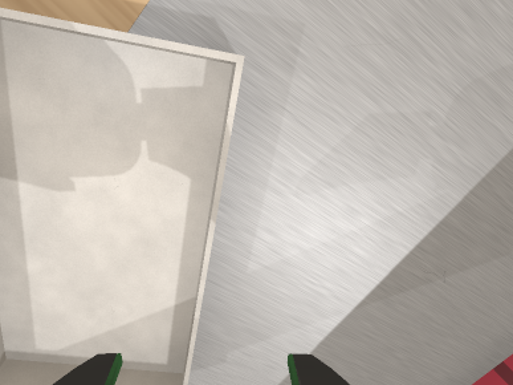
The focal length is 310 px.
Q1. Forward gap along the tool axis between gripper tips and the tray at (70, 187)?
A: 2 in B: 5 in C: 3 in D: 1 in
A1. C: 3 in

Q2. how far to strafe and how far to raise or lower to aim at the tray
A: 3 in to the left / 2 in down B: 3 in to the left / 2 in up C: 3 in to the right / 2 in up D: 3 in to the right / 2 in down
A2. B: 3 in to the left / 2 in up

